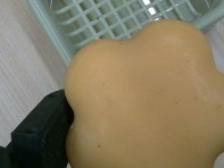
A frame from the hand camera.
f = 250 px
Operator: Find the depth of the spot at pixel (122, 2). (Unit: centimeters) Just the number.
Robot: 17.8
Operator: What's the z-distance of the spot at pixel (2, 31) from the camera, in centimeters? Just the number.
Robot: 18.4
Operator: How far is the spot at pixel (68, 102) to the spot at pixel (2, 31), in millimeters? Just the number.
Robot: 122
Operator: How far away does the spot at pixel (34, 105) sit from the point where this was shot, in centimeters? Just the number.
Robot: 18.0
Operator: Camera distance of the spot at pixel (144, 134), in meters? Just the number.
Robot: 0.073
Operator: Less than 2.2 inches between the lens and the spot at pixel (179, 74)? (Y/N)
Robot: N
